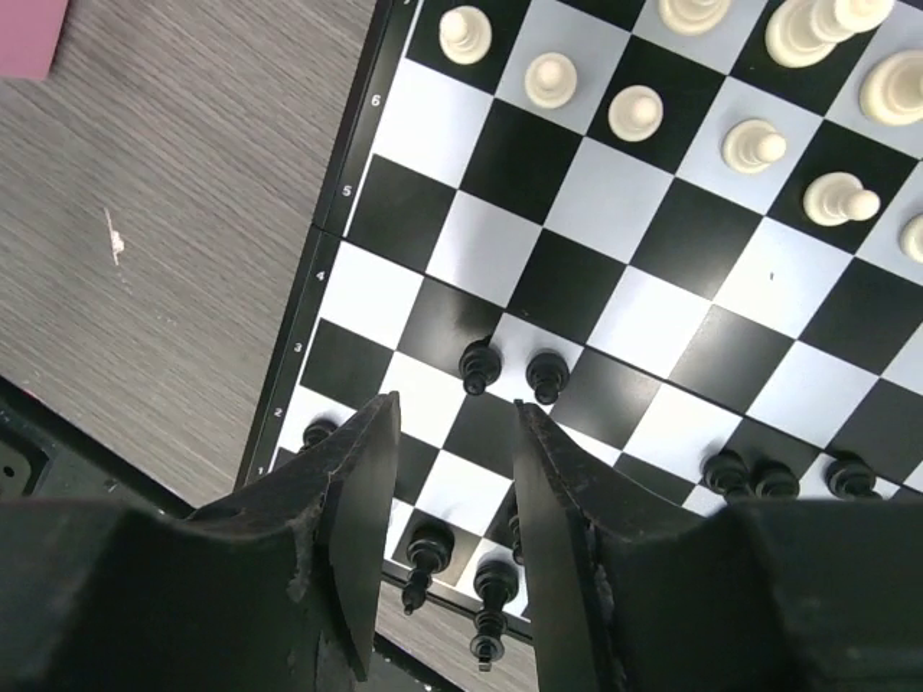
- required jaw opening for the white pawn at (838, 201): 2.1 cm
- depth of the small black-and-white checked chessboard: 19.2 cm
